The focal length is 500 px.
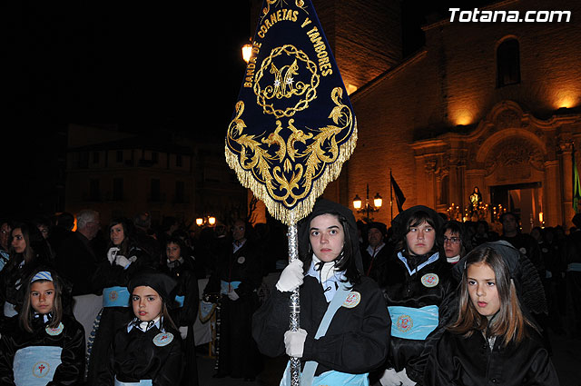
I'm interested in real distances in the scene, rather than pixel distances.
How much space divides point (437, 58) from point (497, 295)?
2222 cm

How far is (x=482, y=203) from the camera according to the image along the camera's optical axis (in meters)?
19.8

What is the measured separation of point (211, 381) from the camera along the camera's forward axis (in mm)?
7094

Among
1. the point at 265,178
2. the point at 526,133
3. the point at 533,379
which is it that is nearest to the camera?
the point at 533,379

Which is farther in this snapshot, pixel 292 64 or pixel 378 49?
pixel 378 49

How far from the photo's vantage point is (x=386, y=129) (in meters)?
24.3

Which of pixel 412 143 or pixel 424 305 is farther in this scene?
pixel 412 143

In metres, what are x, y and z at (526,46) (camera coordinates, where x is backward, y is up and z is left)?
(-20.86, 6.10, -9.87)

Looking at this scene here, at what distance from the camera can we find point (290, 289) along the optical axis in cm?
276

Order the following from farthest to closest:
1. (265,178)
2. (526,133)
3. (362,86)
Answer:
(362,86), (526,133), (265,178)

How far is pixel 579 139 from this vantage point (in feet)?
60.0

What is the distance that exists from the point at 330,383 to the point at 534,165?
782 inches

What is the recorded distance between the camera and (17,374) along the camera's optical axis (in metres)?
3.87

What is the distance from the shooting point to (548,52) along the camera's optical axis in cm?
2022

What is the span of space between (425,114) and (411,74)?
2265mm

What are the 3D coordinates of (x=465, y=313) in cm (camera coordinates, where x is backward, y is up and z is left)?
(-296, -72, -104)

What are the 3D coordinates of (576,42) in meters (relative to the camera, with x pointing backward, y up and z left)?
(-19.48, 5.88, -11.17)

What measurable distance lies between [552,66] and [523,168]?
13.8ft

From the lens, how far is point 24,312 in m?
3.95

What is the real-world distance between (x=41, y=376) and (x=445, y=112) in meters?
21.4

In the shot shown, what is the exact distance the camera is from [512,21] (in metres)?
21.2

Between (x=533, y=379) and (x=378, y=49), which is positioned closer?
(x=533, y=379)

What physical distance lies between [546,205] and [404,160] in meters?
6.49
